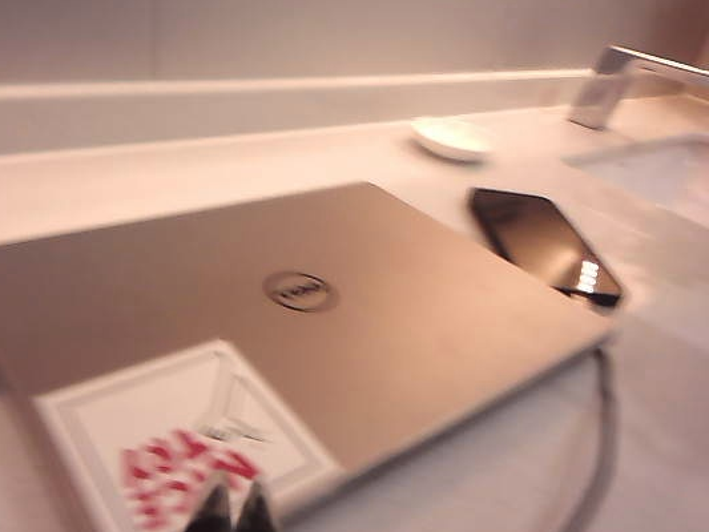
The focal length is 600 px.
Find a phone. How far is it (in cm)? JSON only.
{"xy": [543, 244], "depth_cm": 49.0}
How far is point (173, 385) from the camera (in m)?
0.27
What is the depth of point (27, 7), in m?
0.46
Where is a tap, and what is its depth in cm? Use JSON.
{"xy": [617, 76], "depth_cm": 83.7}
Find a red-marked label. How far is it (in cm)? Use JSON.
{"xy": [184, 458], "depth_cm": 23.9}
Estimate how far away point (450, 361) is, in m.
0.32
